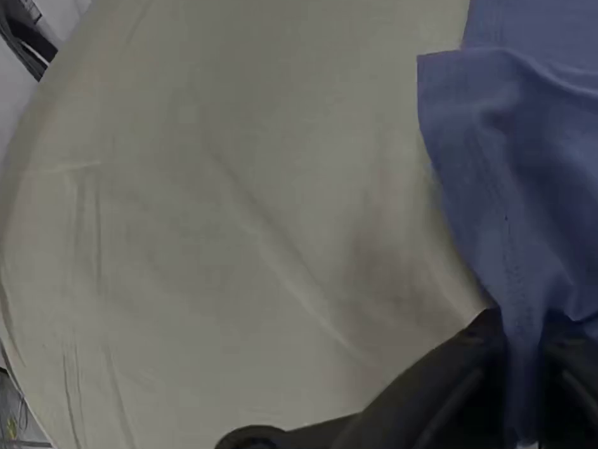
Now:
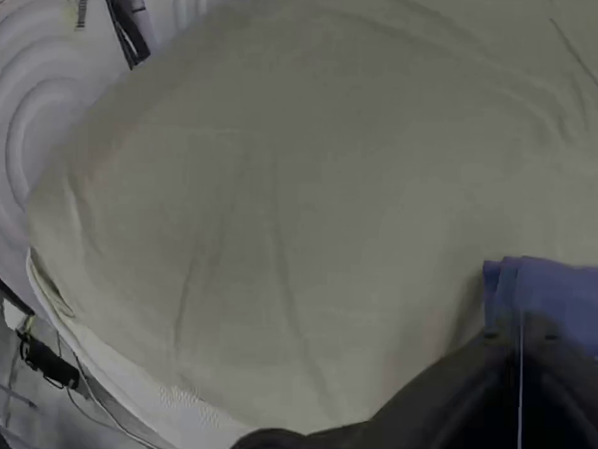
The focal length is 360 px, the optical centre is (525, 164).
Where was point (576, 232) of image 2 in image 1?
hidden
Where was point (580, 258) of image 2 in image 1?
hidden
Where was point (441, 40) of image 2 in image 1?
out of view
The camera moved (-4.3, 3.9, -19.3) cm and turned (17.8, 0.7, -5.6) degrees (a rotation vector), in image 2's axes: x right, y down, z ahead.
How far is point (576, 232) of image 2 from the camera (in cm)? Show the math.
In image 1: hidden, so can't triangulate
Depth ≈ 28.0 cm
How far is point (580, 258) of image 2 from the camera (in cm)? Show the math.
In image 1: hidden, so can't triangulate
Depth ≈ 26.3 cm
